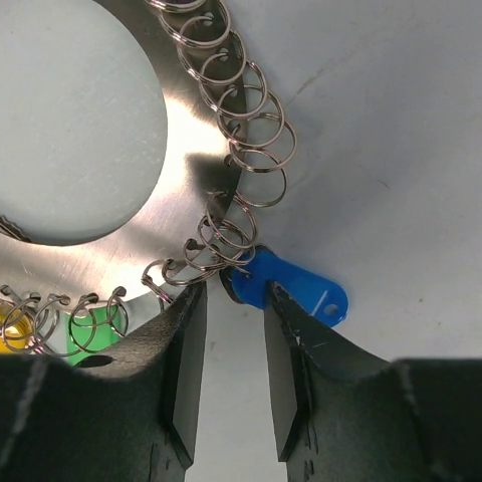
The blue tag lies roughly 1.3 in from the fingertips.
